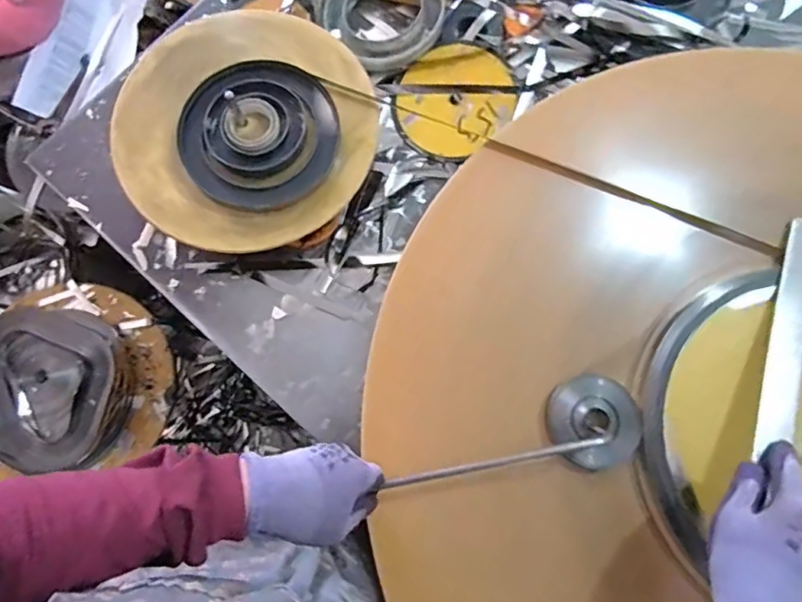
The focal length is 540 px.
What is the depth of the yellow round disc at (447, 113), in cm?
63.7
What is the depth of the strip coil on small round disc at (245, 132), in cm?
59.3
